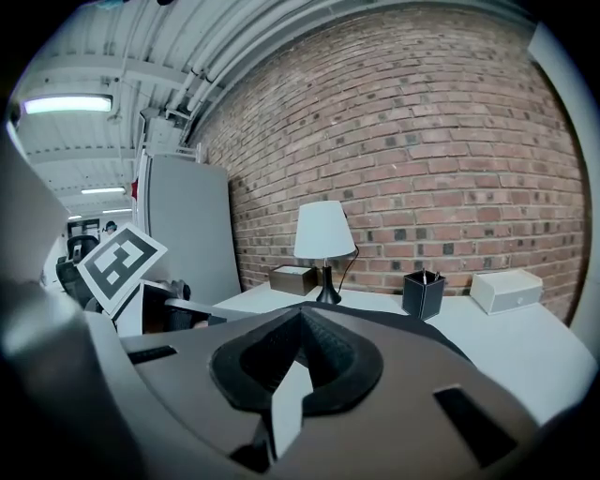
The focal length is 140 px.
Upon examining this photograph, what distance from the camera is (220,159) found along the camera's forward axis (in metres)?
1.07

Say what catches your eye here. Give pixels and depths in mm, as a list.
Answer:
- lamp [322, 230]: 425 mm

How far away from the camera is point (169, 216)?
23.24 inches

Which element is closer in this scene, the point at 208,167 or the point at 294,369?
the point at 294,369

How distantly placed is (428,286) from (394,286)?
0.22 m

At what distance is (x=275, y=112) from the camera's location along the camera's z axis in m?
0.70

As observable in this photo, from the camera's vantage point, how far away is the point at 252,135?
0.82m

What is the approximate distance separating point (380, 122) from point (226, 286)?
4.044ft

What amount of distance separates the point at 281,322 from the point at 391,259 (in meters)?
0.55

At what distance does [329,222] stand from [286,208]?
14.47 inches

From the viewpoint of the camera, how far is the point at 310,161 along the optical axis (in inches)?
24.68

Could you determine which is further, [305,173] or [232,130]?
[232,130]

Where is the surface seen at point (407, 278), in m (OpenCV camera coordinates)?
(0.315, 0.121, 0.354)

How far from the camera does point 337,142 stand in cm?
54.5

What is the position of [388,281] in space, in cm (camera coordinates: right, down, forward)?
(35.3, 17.6, 50.5)

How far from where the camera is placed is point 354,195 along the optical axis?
0.54 m

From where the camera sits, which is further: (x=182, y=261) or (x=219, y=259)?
(x=219, y=259)

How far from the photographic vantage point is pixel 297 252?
46.9 centimetres
